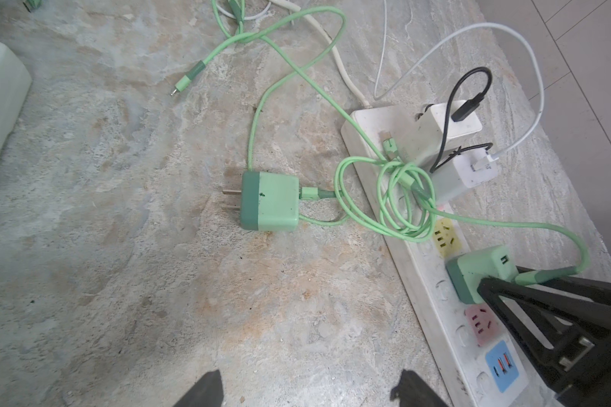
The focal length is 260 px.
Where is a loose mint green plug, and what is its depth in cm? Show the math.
Position in the image: (269, 201)
Opposite edges: (240, 199), (298, 204)
Size in the image = √((298 − 240)² + (204 − 199)²) = 58 px
Real size ≈ 4.4 cm
Distance from the camera = focal length × real size ÷ size in the image = 260 × 4.4 ÷ 58 = 19.7 cm
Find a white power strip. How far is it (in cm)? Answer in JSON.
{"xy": [424, 295], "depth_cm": 24.8}
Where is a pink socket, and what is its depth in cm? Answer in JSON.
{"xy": [480, 324], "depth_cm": 26.1}
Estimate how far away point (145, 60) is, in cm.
21.9
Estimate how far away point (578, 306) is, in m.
0.176
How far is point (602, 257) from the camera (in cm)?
42.2
